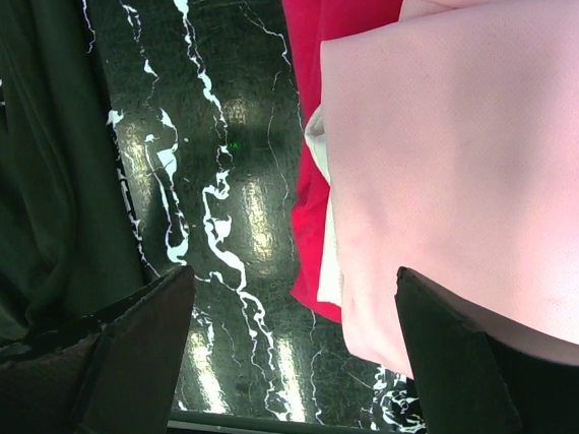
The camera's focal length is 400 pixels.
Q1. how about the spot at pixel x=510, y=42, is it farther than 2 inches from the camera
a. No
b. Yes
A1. b.

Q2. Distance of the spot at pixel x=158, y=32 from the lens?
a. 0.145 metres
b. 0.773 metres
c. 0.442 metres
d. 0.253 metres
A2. d.

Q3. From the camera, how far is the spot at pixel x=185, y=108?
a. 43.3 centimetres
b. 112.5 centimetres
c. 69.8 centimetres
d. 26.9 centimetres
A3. d.

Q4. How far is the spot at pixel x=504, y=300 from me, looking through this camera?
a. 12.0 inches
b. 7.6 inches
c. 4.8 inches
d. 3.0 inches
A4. b.

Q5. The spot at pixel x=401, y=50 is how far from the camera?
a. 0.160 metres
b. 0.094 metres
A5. a.

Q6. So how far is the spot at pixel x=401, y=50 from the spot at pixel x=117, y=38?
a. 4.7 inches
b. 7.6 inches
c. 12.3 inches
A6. b.

